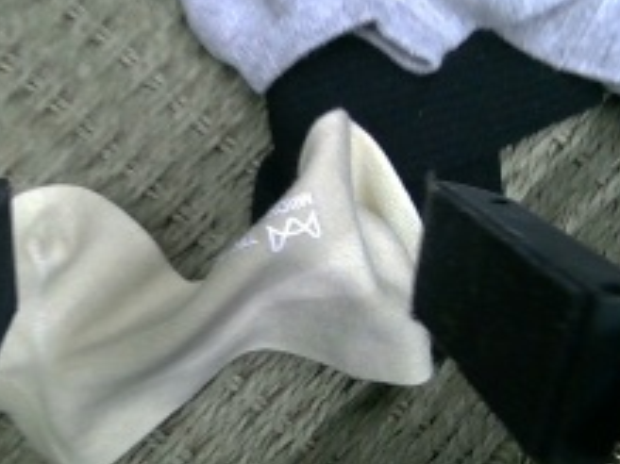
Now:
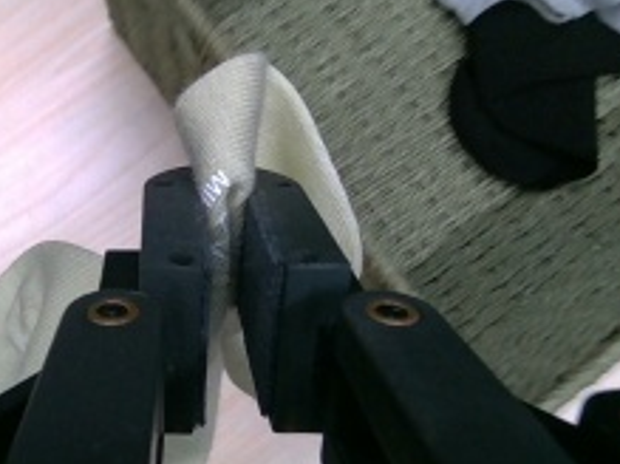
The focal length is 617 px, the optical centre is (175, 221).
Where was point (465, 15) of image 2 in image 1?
[255, 77]
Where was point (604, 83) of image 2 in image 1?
[515, 149]
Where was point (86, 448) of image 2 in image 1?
on the gripper
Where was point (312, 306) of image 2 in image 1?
on the gripper
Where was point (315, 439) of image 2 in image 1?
out of view
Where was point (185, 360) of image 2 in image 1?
on the gripper
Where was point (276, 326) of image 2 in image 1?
on the gripper
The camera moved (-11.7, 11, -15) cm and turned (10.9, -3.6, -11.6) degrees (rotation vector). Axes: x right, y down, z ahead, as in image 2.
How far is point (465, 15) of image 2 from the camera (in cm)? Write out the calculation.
In image 1: (255, 77)
Lens distortion: small
Without the rotation = (255, 77) rotated by (-10.9, 3.6, 11.6) degrees = (308, 218)
Shift in y = 218 − 15 = 203 px
Pixels from centre = 218 − 221 = -3 px
Depth = (focal length × move down − pixels from centre × move ahead) ÷ shift = (617 × 11 − (-3) × (-15)) ÷ 203 = (6787 − 45) ÷ 203 = 6742 ÷ 203 = 33.2 cm
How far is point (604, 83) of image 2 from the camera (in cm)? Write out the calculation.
In image 1: (515, 149)
Lens distortion: small
Without the rotation = (515, 149) rotated by (-10.9, 3.6, 11.6) degrees = (566, 343)
Shift in y = 343 − 83 = 260 px
Pixels from centre = 343 − 221 = 122 px
Depth = (focal length × move down − pixels from centre × move ahead) ÷ shift = (617 × 11 − 122 × (-15)) ÷ 260 = (6787 − (-1830)) ÷ 260 = 8617 ÷ 260 = 33.1 cm
